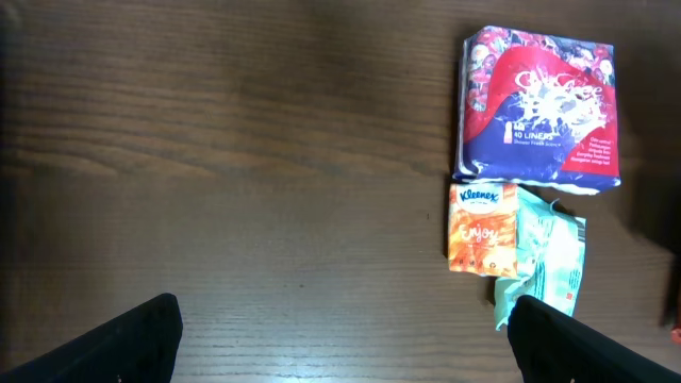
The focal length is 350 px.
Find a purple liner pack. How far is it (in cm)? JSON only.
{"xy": [537, 104], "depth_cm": 26.4}
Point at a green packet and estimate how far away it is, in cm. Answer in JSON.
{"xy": [551, 232], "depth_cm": 28.5}
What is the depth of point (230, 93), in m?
0.289
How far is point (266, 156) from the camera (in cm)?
28.9
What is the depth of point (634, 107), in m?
0.350
